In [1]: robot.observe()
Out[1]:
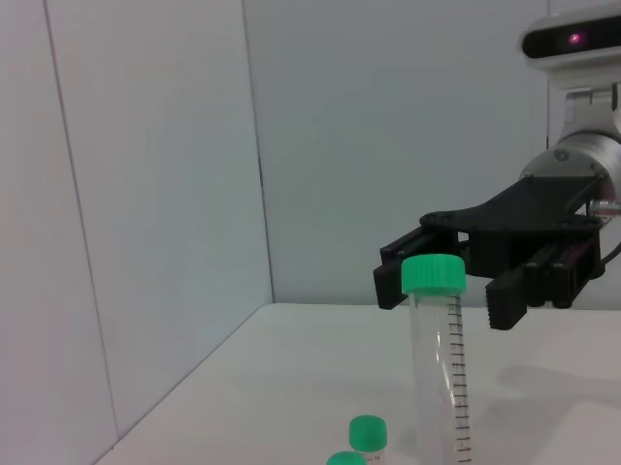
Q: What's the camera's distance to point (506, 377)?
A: I'd say 62.3 centimeters.
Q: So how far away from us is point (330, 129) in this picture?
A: It's 84.5 centimeters away.
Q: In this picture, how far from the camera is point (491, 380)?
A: Point (491, 380) sits about 61.6 centimeters away.
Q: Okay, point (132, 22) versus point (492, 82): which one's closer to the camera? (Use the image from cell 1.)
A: Point (132, 22) is in front.
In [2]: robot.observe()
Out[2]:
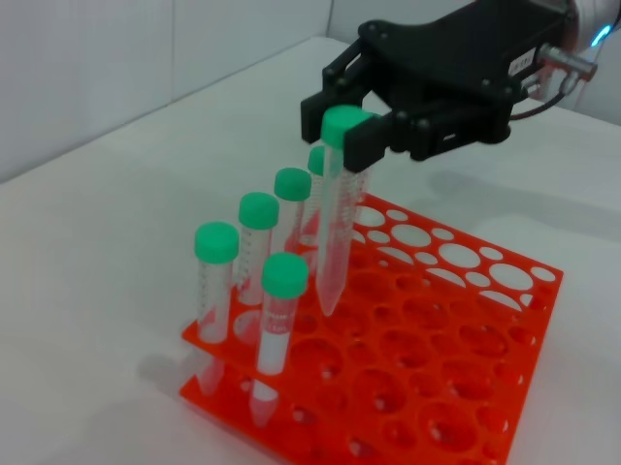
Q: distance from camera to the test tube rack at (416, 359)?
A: That's 32.9 centimeters.
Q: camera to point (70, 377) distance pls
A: The depth is 34.1 centimeters.
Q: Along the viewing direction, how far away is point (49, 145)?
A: About 52.0 centimeters.
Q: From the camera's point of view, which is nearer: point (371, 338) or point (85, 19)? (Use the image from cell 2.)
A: point (371, 338)
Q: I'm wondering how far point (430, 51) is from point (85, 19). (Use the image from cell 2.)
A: About 33.8 centimeters apart.
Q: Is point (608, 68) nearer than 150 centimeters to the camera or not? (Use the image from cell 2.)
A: yes
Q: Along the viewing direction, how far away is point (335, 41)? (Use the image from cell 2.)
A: It's roughly 94.2 centimeters from the lens.
